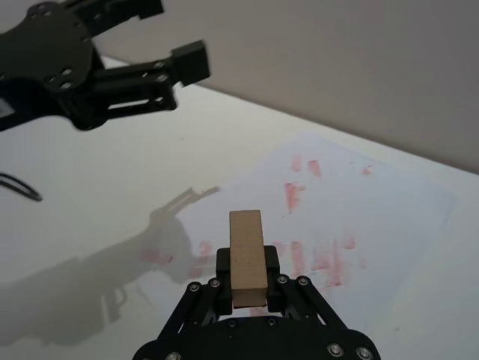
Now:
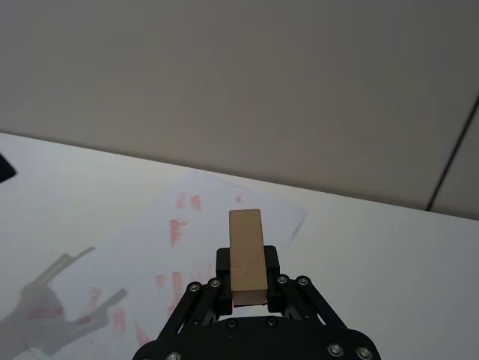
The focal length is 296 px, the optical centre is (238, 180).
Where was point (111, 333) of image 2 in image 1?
hidden
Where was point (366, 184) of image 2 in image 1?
out of view
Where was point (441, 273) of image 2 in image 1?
out of view
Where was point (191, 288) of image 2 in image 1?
on the gripper
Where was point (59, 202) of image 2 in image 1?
[186, 140]
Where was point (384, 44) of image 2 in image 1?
out of view
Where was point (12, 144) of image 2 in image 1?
hidden
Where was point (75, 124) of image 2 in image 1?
hidden
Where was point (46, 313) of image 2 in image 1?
[173, 245]
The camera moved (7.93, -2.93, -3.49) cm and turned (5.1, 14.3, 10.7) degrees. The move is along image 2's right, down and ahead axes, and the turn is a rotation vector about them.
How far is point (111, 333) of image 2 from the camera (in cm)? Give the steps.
Match in image 1: hidden, so can't triangulate
Depth ≈ 28.8 cm
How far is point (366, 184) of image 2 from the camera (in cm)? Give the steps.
Match in image 1: out of view, so can't triangulate
Depth ≈ 37.1 cm
